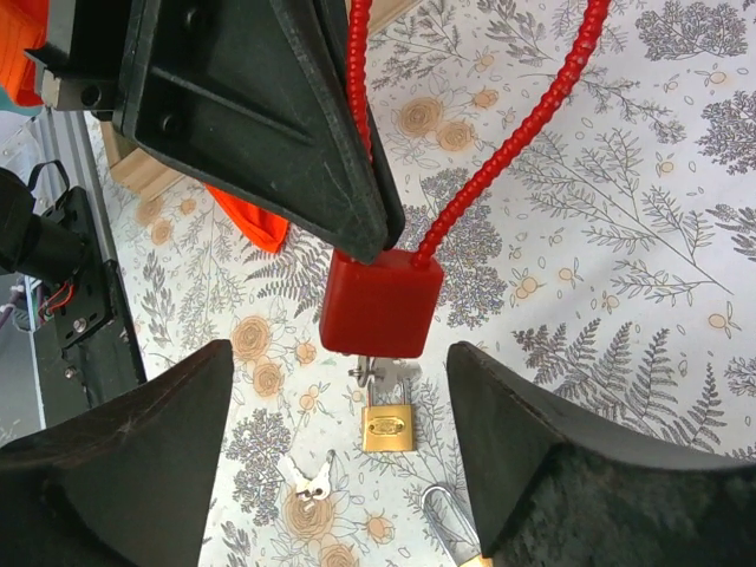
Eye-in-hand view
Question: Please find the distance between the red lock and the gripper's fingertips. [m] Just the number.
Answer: 0.021

